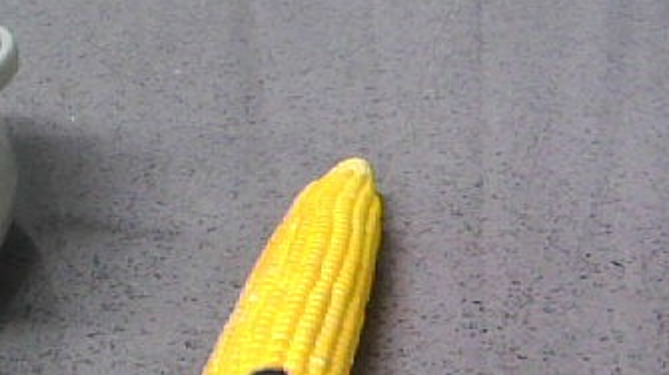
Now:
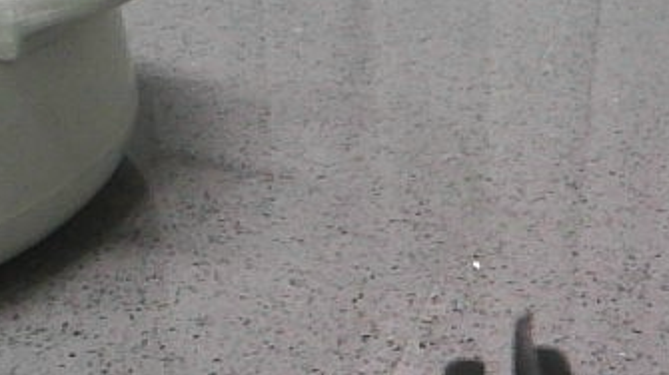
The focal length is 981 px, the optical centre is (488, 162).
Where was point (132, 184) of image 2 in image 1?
[20, 256]
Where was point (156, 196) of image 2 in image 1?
[46, 266]
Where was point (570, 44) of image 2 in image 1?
[449, 64]
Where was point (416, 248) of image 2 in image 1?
hidden
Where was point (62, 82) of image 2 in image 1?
out of view
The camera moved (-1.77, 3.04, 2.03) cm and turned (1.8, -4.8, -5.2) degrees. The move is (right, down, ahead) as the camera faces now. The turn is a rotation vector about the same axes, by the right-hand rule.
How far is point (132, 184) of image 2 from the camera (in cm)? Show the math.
Match in image 1: (20, 256)
Lens distortion: small
With the camera's turn undone = (20, 256) rotated by (-1.8, 4.8, 5.2) degrees = (108, 245)
Disparity in y = 245 − 184 = 61 px
Pixels from centre = 245 − 162 = 83 px
Depth = (focal length × move down − pixels from centre × move ahead) ÷ disparity = (981 × 3.04 − 83 × 2.03) ÷ 61 = (2982.24 − 168.49) ÷ 61 = 2813.75 ÷ 61 = 46.1 cm
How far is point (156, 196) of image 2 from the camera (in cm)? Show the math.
Match in image 1: (46, 266)
Lens distortion: small
With the camera's turn undone = (46, 266) rotated by (-1.8, 4.8, 5.2) degrees = (132, 258)
Disparity in y = 258 − 196 = 62 px
Pixels from centre = 258 − 162 = 96 px
Depth = (focal length × move down − pixels from centre × move ahead) ÷ disparity = (981 × 3.04 − 96 × 2.03) ÷ 62 = (2982.24 − 194.88) ÷ 62 = 2787.36 ÷ 62 = 45.0 cm
